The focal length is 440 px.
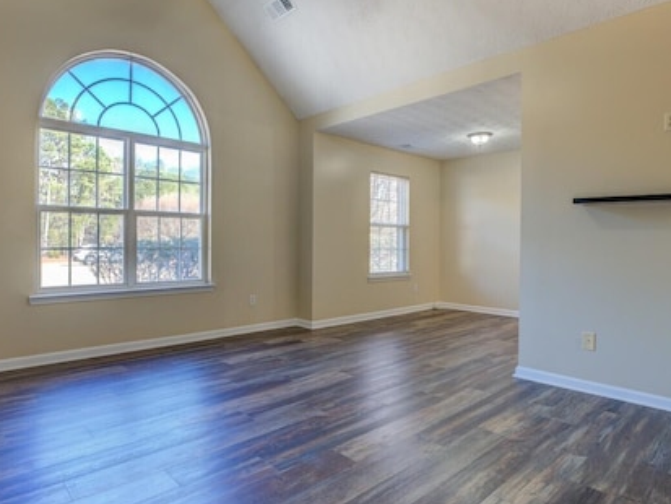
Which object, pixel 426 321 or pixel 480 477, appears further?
pixel 426 321

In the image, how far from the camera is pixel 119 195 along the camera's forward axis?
4.30 metres

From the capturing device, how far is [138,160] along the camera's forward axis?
4401mm

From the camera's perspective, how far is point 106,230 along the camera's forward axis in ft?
13.9

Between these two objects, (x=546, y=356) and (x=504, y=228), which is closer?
(x=546, y=356)

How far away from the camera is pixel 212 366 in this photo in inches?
151

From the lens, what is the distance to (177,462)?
87.2 inches

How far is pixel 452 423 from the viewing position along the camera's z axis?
2.66 m

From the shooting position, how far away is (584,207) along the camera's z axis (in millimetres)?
3132

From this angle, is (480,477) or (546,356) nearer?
(480,477)

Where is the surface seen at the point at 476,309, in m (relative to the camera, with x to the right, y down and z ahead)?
(2.17, 0.87, 6.77)

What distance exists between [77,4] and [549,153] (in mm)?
4230

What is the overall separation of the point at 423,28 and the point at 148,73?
2.73 metres

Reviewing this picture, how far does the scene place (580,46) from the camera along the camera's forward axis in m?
3.09

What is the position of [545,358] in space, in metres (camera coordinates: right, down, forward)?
(1.60, 0.80, 3.38)

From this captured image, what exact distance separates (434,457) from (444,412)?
2.01 ft

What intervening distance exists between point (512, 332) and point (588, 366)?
207 centimetres

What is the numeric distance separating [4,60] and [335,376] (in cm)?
370

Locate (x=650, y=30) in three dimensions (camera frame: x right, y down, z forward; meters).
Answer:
(2.07, -1.46, 2.81)

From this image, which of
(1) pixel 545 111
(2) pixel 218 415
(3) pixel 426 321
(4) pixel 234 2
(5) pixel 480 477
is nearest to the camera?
(5) pixel 480 477

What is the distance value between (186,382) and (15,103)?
269 centimetres

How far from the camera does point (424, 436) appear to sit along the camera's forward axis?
2.49 m

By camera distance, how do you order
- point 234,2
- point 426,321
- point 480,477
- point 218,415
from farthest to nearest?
point 426,321, point 234,2, point 218,415, point 480,477
